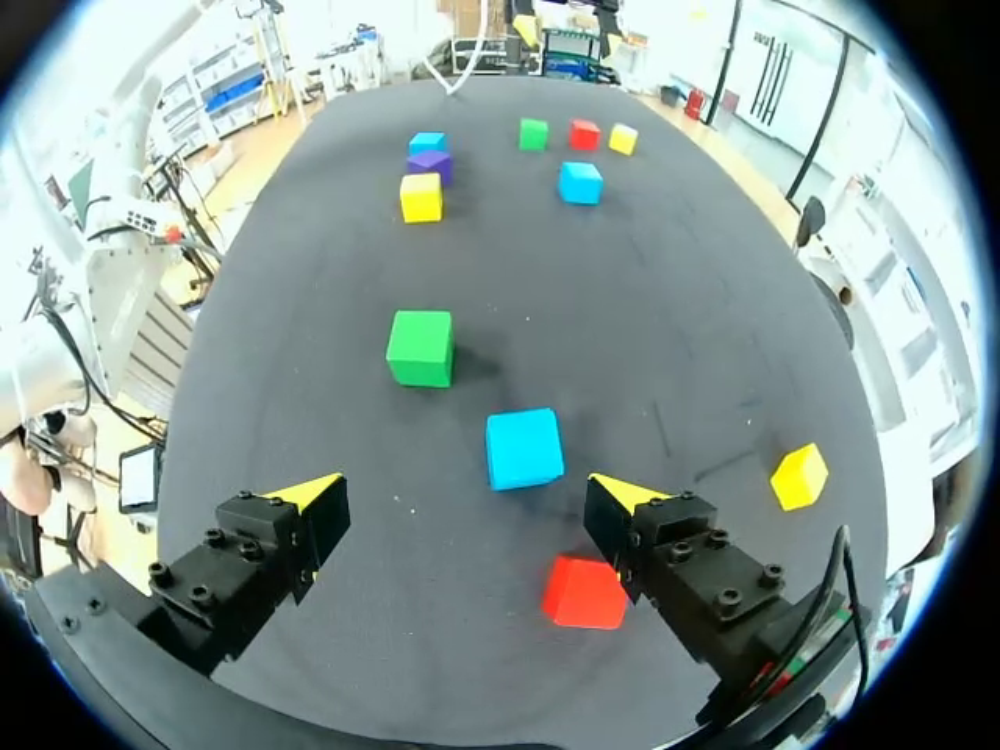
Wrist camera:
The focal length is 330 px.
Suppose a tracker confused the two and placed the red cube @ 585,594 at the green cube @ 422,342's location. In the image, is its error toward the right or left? left
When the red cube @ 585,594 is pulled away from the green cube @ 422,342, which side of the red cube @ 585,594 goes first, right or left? right
